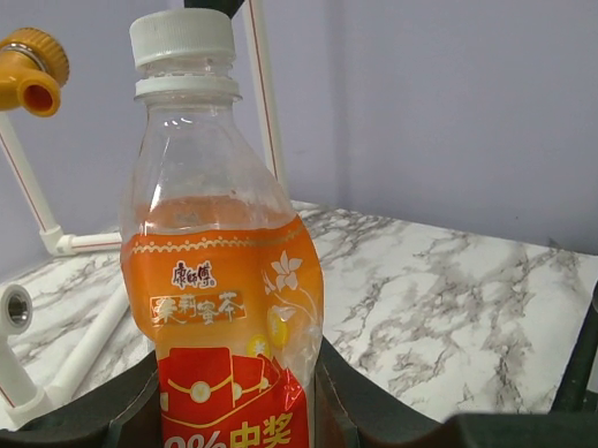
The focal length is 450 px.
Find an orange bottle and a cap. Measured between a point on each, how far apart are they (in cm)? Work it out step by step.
Orange bottle: at (222, 271), depth ≈ 10.6 cm
Cap: at (187, 31), depth ≈ 11.6 cm
Difference across the image ≈ 6.3 cm
Depth difference = 11.6 - 10.6 = 1.0 cm
Distance = √(difference across the image² + depth difference²) = √(6.3² + 1.0²) = 6.4 cm
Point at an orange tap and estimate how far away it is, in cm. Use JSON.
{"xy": [25, 75], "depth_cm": 23.8}
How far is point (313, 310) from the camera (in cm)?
12.4
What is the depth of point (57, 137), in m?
0.714
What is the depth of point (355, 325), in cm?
49.1
